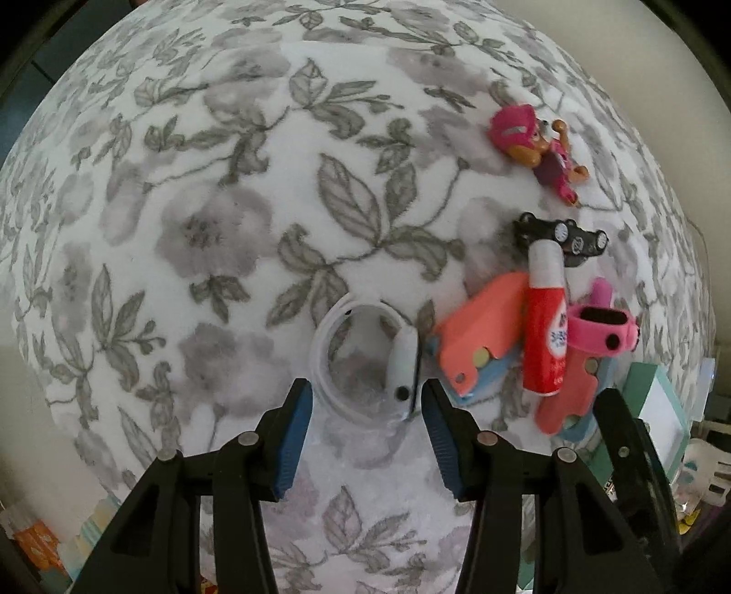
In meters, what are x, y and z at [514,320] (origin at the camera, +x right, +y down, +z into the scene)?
(0.075, 0.003, 0.126)

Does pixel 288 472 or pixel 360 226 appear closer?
pixel 288 472

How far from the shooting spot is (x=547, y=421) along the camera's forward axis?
135 mm

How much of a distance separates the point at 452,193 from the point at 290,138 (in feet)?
0.321

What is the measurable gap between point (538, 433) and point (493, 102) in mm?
238

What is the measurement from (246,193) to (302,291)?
0.205 ft

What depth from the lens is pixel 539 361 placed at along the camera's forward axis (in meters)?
0.114

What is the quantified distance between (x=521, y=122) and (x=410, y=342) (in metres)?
0.145

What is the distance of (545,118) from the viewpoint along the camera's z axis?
14.5cm

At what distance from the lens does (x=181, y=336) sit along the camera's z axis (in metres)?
0.126

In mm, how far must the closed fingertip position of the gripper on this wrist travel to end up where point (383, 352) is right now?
20

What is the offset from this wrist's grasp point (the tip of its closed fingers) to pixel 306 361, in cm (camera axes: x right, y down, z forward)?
(-2.8, -1.2, 0.3)

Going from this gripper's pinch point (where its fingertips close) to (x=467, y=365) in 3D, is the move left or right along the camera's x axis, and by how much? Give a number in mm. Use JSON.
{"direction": "right", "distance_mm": 48}

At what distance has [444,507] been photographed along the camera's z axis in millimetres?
141

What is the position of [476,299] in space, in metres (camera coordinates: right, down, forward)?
(0.056, -0.007, 0.131)

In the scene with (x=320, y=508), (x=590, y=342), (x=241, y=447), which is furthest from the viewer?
(x=320, y=508)

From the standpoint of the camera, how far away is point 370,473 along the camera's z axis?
13.7 cm

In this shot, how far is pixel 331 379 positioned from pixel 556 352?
0.361ft

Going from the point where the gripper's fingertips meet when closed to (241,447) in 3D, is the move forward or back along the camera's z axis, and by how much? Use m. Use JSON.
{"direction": "back", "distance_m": 0.064}

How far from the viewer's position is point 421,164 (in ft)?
0.464

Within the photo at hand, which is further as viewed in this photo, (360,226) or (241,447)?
(360,226)

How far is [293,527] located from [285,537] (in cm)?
1.2

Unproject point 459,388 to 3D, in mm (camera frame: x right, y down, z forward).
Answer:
(44, 34, 121)

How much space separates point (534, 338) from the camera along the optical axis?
116 mm

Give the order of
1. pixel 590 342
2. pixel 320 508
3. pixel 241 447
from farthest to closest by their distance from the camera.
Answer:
1. pixel 320 508
2. pixel 590 342
3. pixel 241 447

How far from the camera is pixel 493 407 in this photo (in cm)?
14.5
